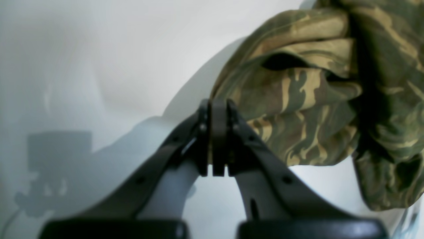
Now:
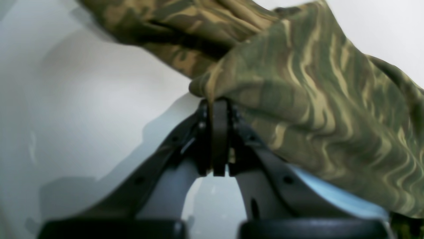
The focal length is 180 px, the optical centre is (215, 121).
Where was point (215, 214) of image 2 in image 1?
[189, 218]
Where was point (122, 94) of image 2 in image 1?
[93, 73]
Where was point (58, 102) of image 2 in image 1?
[12, 73]
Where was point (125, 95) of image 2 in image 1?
[96, 75]
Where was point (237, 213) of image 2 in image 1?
[213, 219]
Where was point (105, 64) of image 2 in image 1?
[75, 33]
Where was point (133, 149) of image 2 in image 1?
[102, 140]
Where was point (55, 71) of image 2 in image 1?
[10, 33]
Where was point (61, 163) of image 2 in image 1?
[15, 147]
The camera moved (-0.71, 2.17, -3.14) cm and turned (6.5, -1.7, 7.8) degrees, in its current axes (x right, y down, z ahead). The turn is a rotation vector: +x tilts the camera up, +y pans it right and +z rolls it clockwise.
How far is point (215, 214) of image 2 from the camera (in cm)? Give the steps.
Same point in image 1: (189, 218)
Lens distortion: small
Without the rotation = (189, 218) rotated by (-6.5, 1.7, -7.8) degrees = (208, 248)
Disparity in y = 248 - 214 = 34 px
Pixels from centre = 248 - 121 = 127 px
Depth = (focal length * move down - pixels from centre * move ahead) / disparity = (180 * 2.17 - 127 * (-3.14)) / 34 = (390.6 - (-398.78)) / 34 = 789.38 / 34 = 23.2 cm
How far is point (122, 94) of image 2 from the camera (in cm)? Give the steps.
Same point in image 1: (93, 73)
Lens distortion: small
Without the rotation = (93, 73) rotated by (-6.5, 1.7, -7.8) degrees = (99, 111)
Disparity in x = 99 - 122 = -23 px
Pixels from centre = 99 - 215 = -116 px
Depth = (focal length * move right - pixels from centre * move ahead) / disparity = (180 * (-0.71) - (-116) * (-3.14)) / (-23) = (-127.8 - 364.24) / (-23) = -492.04 / (-23) = 21.4 cm
